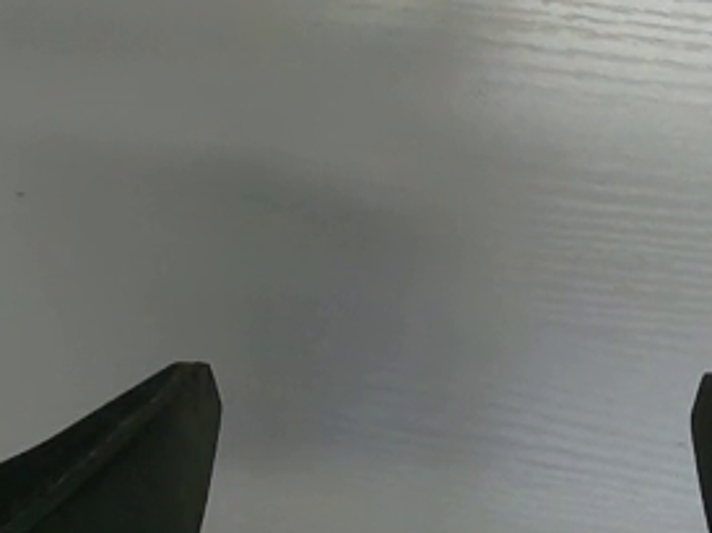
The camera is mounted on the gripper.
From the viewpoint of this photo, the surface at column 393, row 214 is 275 mm away.
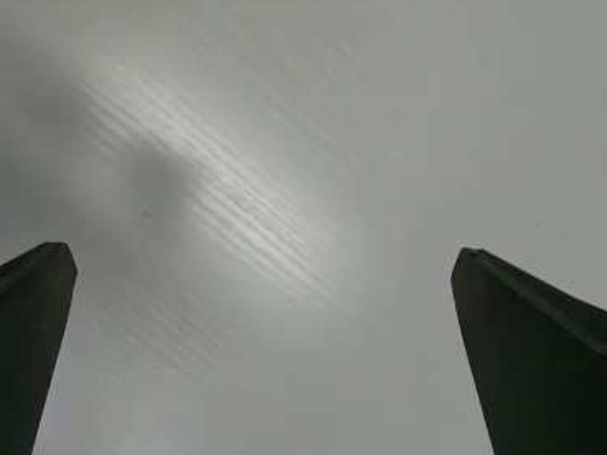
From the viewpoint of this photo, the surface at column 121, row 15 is 274 mm away.
